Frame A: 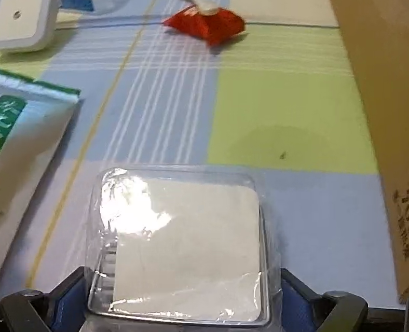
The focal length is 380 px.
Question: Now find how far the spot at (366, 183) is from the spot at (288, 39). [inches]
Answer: 6.1 in

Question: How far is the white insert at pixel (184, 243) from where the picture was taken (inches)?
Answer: 5.1 in

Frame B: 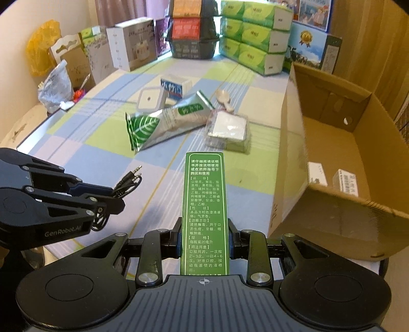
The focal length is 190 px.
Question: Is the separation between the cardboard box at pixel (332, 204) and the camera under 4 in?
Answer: no

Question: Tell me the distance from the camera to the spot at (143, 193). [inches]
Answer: 11.1 in

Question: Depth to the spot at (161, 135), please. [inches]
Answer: 13.6 in

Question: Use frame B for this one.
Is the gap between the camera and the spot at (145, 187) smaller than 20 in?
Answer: yes

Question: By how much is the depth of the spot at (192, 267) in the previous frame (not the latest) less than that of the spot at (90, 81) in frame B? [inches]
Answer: 35.0 in

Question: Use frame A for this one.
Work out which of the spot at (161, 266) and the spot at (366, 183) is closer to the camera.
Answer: the spot at (161, 266)

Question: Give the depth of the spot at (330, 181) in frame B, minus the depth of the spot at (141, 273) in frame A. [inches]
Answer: 6.6 in

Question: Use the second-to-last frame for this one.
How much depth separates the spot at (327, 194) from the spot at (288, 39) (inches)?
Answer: 4.2 in

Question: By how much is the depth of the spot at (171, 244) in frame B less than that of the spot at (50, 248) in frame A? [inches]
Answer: 3.5 in

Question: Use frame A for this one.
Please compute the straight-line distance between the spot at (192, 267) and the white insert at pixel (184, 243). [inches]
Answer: 0.3 in

